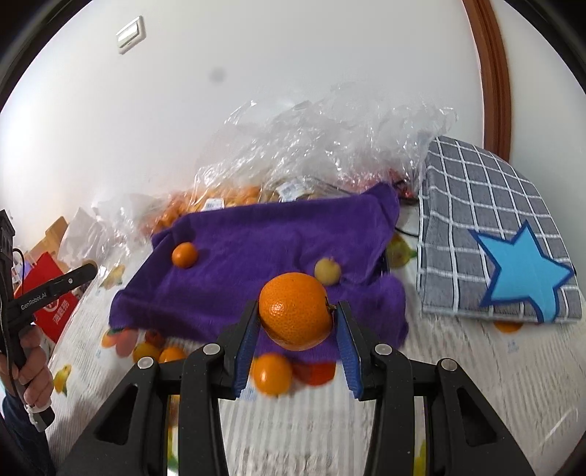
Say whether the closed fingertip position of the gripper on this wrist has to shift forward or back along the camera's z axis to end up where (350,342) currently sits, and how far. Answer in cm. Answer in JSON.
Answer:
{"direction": "back", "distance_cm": 4.8}

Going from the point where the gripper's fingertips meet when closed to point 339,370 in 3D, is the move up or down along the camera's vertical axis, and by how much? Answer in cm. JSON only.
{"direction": "down", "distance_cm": 6.4}

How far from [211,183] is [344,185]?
10.51 inches

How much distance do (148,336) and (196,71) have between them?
1.658ft

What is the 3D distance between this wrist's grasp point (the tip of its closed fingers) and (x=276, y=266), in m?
0.147

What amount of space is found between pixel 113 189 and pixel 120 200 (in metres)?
0.306

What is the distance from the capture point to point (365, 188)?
32.9cm

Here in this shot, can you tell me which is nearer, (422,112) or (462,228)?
(462,228)

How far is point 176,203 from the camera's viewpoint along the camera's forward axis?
1.490 ft

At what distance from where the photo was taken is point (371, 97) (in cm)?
23.9

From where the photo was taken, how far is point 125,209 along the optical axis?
33.4 centimetres

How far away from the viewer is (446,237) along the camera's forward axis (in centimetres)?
22.5

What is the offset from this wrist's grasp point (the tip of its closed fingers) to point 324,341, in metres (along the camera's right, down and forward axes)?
(0.019, 0.033, 0.030)

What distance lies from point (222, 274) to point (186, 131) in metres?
0.373

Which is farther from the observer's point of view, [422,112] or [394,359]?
[422,112]

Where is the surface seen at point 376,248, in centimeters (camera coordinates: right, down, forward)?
(8.3, -0.1, 22.8)

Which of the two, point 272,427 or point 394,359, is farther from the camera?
point 272,427

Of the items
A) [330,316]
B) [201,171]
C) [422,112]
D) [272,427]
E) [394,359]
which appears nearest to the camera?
[394,359]

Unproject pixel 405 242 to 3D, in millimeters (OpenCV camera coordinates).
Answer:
(140, -8, 269)

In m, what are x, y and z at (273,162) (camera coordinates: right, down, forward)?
(-0.044, -0.161, 0.397)

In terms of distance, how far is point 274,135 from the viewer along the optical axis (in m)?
0.393

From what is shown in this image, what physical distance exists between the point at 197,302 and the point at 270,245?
124mm

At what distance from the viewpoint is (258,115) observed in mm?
402

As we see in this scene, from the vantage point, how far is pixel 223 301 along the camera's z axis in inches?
9.72

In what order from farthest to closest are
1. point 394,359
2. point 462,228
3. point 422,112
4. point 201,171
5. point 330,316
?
point 201,171 → point 422,112 → point 462,228 → point 330,316 → point 394,359

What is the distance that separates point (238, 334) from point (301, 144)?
1.176 feet

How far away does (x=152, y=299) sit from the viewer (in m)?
0.266
